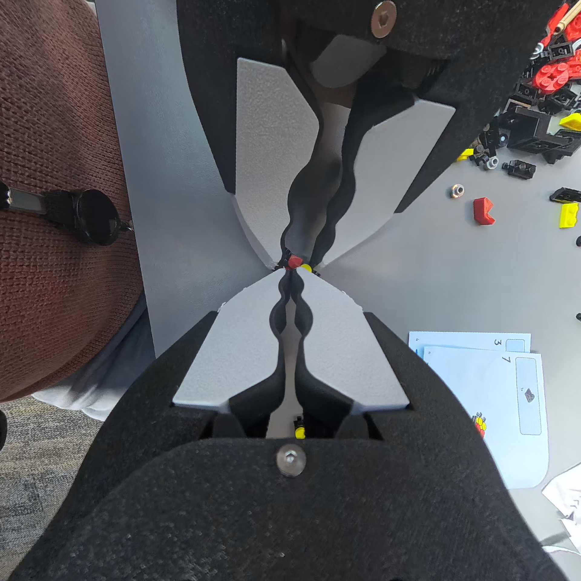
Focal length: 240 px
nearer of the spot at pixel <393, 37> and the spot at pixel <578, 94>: The spot at pixel <393, 37>.
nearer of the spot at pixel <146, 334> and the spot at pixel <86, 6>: The spot at pixel <86, 6>.
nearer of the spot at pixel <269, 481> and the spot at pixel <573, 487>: The spot at pixel <269, 481>.
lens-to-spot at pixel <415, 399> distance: 0.065m.
